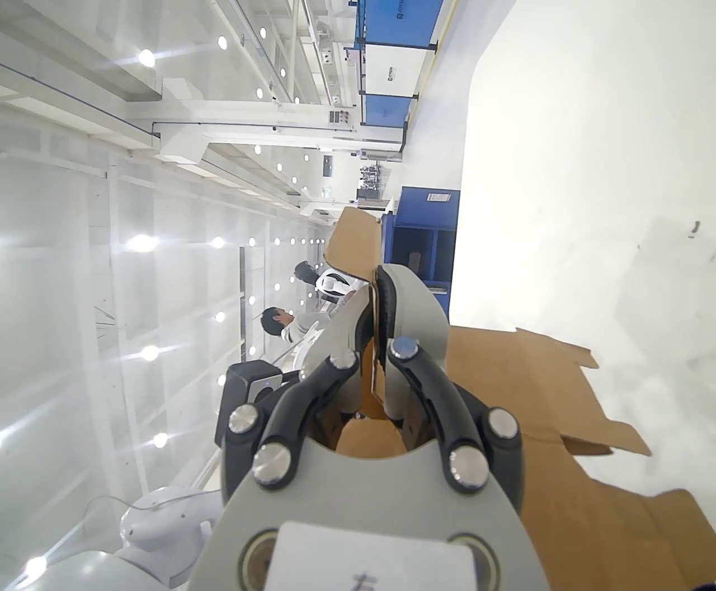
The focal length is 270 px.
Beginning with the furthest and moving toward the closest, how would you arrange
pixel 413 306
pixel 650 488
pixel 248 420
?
1. pixel 650 488
2. pixel 413 306
3. pixel 248 420

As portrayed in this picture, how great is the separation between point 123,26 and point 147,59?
0.426 metres

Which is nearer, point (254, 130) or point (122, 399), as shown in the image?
point (122, 399)

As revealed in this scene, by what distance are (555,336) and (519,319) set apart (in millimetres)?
70

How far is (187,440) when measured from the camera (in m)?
3.977

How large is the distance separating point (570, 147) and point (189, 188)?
5378mm

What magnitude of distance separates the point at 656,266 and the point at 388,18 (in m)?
4.544

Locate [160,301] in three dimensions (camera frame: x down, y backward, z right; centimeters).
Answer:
(31.1, -370.4, -309.8)

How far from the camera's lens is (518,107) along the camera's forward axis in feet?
1.359

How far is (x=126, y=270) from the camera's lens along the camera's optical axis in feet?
10.657

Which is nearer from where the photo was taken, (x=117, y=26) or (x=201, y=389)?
(x=117, y=26)

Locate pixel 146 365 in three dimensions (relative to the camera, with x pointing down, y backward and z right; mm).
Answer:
(1181, -3429, -3108)

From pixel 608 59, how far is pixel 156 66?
16.649 ft

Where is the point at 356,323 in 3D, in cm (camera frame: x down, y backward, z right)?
(1.6, -10.4, -0.5)

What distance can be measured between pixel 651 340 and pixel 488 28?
298.0 cm

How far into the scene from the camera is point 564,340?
28.5 centimetres

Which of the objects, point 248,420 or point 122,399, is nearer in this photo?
point 248,420

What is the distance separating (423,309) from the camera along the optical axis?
0.332 ft

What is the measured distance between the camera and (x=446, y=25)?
3274mm

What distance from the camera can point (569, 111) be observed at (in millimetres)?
302

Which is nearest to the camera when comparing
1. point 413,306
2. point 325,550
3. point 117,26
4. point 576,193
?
point 325,550

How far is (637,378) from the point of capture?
0.670 feet

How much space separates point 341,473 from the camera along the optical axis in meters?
0.057
